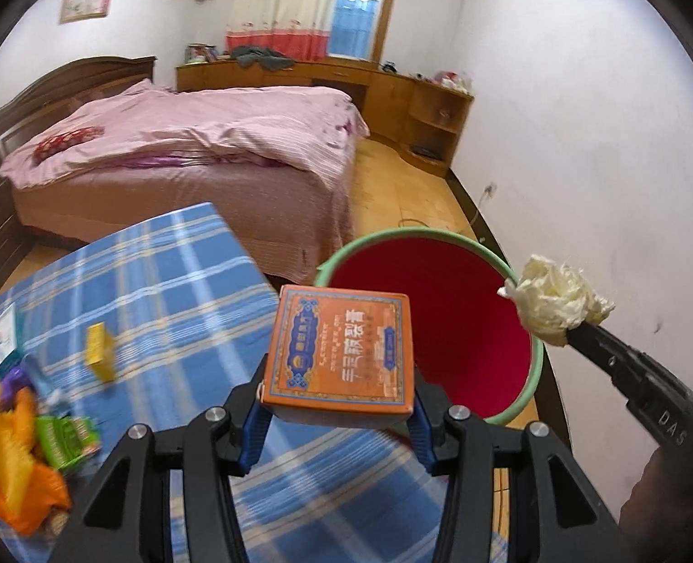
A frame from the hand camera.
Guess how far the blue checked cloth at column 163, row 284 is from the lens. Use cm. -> The distance from the camera to the blue checked cloth at column 163, row 284 is 23.9 centimeters.
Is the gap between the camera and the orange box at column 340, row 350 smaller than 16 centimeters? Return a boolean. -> true
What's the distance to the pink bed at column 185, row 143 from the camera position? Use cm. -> The pink bed at column 185, row 143 sits 67.2 centimeters from the camera.
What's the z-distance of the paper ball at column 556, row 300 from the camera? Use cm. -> The distance between the lens and the paper ball at column 556, row 300 is 11.4 centimeters.
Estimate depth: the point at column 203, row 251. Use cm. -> By my estimate, the point at column 203, row 251 is 28.5 centimeters from the camera.
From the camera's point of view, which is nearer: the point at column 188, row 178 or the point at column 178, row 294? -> In this photo, of the point at column 188, row 178 and the point at column 178, row 294, the one closer to the camera is the point at column 178, row 294.
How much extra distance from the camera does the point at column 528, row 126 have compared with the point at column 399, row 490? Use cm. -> The point at column 528, row 126 is farther from the camera than the point at column 399, row 490 by 92.1 centimeters.
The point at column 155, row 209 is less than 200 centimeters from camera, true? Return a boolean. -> true
